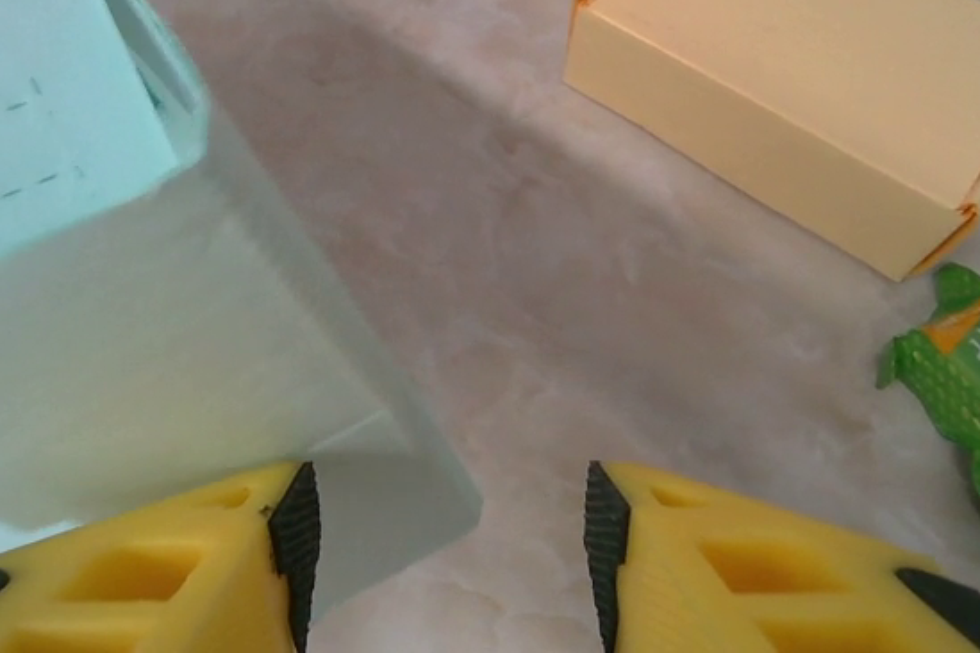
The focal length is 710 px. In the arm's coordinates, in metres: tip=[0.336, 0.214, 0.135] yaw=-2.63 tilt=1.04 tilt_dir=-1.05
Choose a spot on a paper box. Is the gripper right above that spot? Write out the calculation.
Paper box: at (118, 327)
Where the gripper would land: (461, 602)
Offset right in the picture ≈ -0.032 m
Offset up in the picture ≈ 0.008 m
Picture right, in the arm's axes = (cos(yaw), sin(yaw)) = (cos(-2.63), sin(-2.63)) = (-0.872, -0.490)
Picture up, in the arm's axes = (-sin(yaw), cos(yaw)) = (0.490, -0.872)
Move = offset right * picture right + offset up * picture up = -0.032 * (-0.872, -0.490) + 0.008 * (0.490, -0.872) = (0.032, 0.009) m
New position = tip + move = (0.336, 0.214) + (0.032, 0.009) = (0.368, 0.223) m
Length of the move = sqrt(0.032^2 + 0.009^2) = 0.033 m
Lined up (within 0.02 m)? 0.033 >= 0.02, so no
